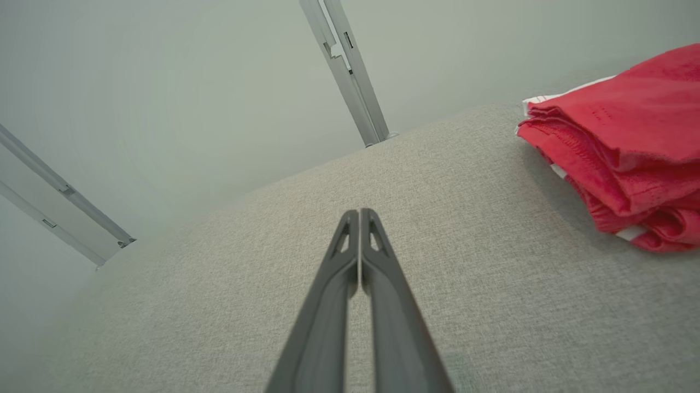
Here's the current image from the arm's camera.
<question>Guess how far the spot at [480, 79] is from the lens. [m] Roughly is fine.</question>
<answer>0.63 m</answer>
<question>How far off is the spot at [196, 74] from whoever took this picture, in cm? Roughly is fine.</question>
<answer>65 cm</answer>
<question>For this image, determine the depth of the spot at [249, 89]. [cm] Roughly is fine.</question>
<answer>67 cm</answer>
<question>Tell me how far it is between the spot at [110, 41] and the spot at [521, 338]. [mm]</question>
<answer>929 mm</answer>
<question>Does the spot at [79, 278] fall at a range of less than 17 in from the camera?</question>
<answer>no</answer>
